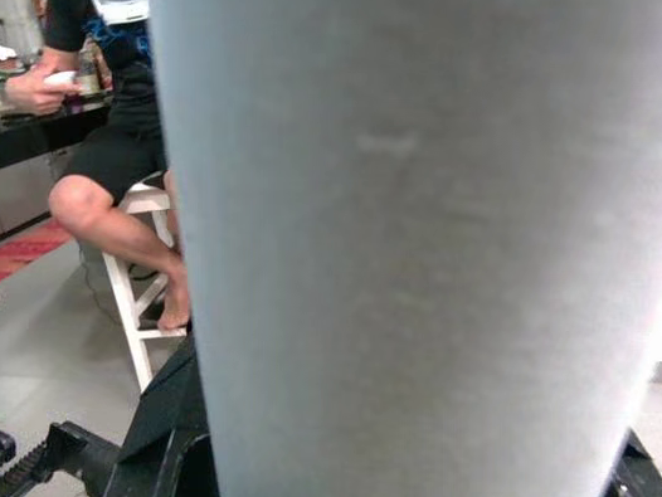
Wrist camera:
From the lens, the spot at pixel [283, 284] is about 2 inches away.
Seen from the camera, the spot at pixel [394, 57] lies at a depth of 2 inches.
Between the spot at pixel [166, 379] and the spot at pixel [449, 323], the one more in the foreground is the spot at pixel [449, 323].
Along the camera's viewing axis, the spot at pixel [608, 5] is 2 inches out.
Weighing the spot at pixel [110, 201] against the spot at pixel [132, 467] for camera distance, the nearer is the spot at pixel [132, 467].
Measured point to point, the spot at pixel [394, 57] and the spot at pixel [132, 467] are 2 inches apart.
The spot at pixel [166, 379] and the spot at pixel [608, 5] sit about 3 inches from each other.
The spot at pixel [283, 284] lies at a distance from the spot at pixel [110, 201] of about 44 inches.
